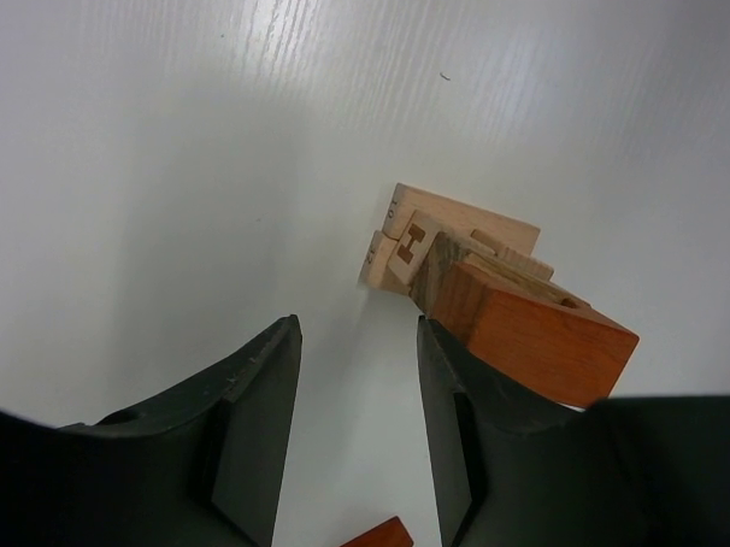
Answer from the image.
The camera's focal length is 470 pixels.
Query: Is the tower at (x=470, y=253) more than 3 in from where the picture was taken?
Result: yes
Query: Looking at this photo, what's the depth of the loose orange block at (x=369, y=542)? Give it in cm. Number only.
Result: 29
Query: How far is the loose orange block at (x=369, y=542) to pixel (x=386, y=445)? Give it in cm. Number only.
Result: 7
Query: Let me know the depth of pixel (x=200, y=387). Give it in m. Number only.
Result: 0.09
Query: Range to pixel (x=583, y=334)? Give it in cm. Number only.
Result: 14
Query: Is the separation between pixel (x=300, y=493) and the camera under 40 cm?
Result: yes
